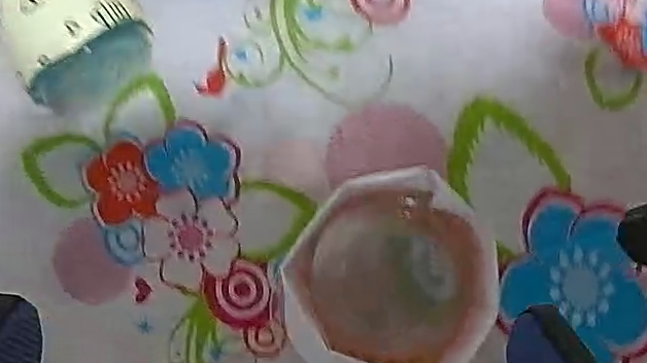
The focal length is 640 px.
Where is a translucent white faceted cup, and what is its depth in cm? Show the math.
Pixel: (389, 280)
Opposite edges: (279, 277), (496, 277)
Size in the image = 496 - 279 = 217 px
Actual size ≈ 6.6 cm
Depth = focal length * actual size / size in the image = 640 * 6.6 / 217 = 19.5 cm
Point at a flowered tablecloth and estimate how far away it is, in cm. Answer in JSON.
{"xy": [367, 72], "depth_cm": 29.9}
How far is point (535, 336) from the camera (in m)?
0.103
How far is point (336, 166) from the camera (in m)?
0.280
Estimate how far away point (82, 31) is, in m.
0.240
